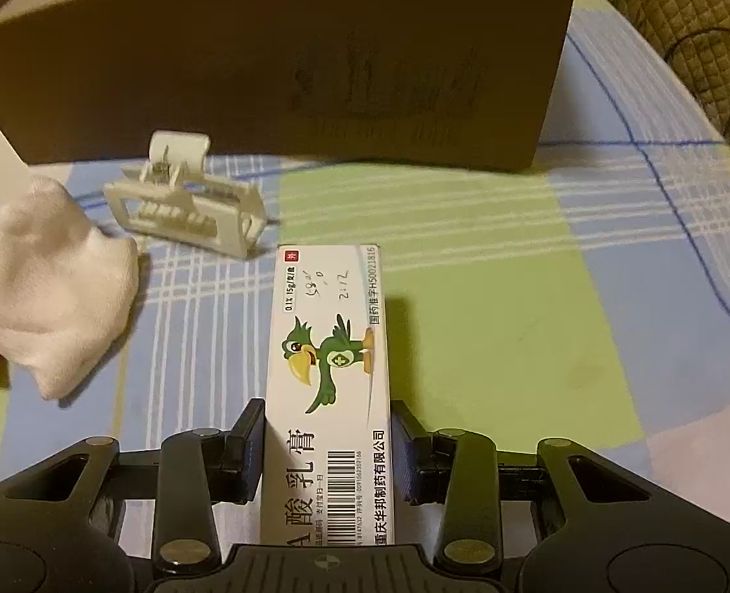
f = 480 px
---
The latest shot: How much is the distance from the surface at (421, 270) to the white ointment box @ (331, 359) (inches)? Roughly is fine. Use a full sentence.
Measured point to point, the surface at (421, 270) and the white ointment box @ (331, 359) are 4 inches apart.
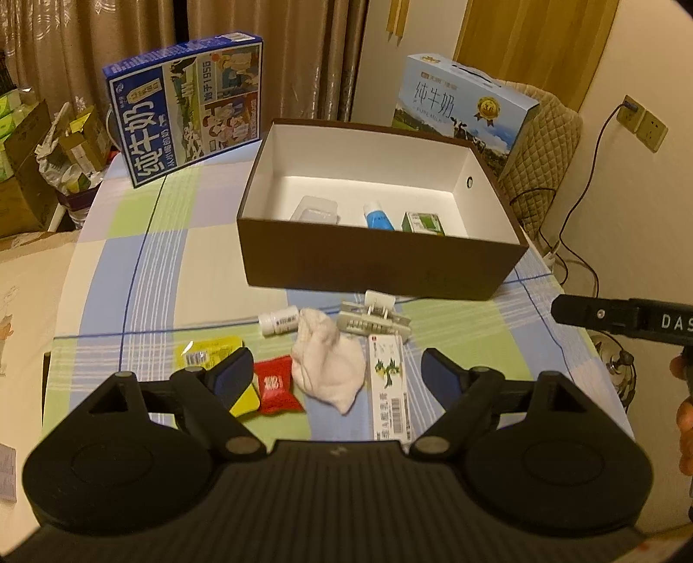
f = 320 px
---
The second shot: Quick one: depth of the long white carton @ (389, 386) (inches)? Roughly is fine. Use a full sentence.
From the lens, the long white carton @ (389, 386) is about 13 inches away.
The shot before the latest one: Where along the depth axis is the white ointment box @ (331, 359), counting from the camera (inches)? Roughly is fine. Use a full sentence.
Relative to the camera, the white ointment box @ (331, 359) sits at a depth of 5 inches.
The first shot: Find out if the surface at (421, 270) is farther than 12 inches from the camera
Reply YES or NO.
NO.
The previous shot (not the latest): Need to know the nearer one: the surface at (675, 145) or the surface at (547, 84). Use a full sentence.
Of the surface at (675, 145) and the surface at (547, 84), nearest the camera position is the surface at (547, 84).
